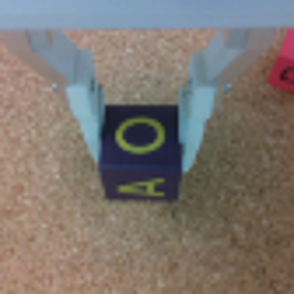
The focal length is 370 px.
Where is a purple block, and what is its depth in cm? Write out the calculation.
Location: (141, 152)
Opposite edges: (103, 152), (180, 152)
Size in the image = 180 − 103 = 77 px
Physical size ≈ 3.7 cm
Depth = focal length × physical size / size in the image = 370 × 3.7 / 77 = 17.8 cm
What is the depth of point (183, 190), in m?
0.247
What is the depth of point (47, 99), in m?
0.282
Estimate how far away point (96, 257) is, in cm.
23.3
